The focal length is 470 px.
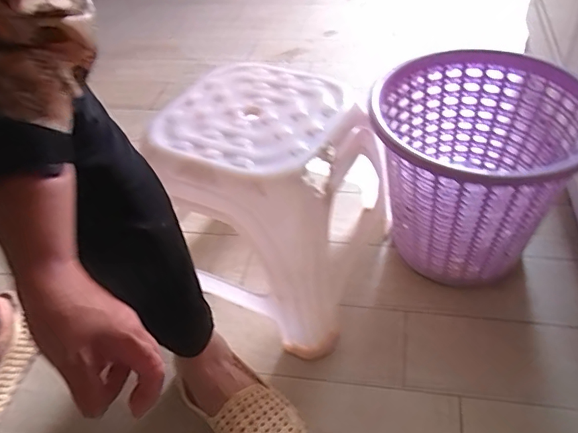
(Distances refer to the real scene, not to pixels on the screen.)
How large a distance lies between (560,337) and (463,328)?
0.13m

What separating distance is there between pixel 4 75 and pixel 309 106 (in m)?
0.34

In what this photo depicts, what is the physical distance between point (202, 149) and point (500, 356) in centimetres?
46.6

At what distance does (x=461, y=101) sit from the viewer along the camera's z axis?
69.5 centimetres

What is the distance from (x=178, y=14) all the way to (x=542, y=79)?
3.926 feet

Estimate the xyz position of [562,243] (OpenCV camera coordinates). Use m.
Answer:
(0.426, 0.042, 0.708)

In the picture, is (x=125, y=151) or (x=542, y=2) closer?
(x=125, y=151)

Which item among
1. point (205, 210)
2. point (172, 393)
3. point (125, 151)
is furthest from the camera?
point (172, 393)

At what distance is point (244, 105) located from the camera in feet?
1.97

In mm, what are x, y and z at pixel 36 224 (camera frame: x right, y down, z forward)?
(-166, 5, 325)

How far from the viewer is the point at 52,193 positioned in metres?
0.33

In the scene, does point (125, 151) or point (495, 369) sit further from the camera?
point (495, 369)

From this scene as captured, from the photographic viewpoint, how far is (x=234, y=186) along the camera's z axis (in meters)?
0.51

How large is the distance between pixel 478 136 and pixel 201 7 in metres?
1.11

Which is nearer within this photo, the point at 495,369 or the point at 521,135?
the point at 495,369

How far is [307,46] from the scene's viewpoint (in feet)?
3.99

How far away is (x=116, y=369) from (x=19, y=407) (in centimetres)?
36.3

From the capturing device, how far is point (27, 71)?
0.31 meters

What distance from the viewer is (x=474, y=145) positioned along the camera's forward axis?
72.7cm

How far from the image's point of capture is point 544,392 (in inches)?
22.46

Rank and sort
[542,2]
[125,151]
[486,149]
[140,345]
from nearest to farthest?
[140,345] < [125,151] < [486,149] < [542,2]

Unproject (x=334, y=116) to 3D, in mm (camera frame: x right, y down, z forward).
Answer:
(55, -120, 559)

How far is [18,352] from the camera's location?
661 mm
